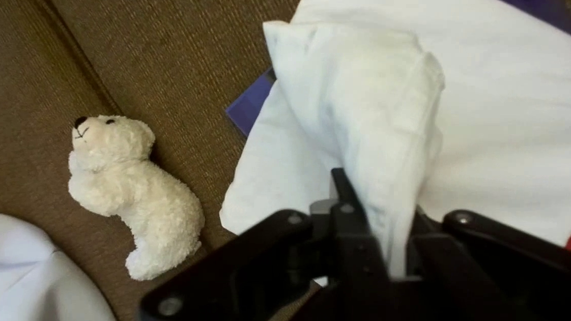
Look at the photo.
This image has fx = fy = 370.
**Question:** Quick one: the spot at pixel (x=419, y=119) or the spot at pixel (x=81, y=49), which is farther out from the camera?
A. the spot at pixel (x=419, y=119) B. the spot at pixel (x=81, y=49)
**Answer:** B. the spot at pixel (x=81, y=49)

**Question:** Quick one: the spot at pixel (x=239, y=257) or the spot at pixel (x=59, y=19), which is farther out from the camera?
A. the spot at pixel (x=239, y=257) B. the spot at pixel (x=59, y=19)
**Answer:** B. the spot at pixel (x=59, y=19)

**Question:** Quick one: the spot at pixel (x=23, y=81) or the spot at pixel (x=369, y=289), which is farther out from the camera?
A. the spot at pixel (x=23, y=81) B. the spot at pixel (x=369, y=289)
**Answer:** A. the spot at pixel (x=23, y=81)

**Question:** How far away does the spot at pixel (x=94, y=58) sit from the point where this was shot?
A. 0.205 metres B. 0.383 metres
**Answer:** B. 0.383 metres

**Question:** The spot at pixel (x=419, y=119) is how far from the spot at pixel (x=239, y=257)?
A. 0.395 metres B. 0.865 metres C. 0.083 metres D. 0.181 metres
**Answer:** C. 0.083 metres

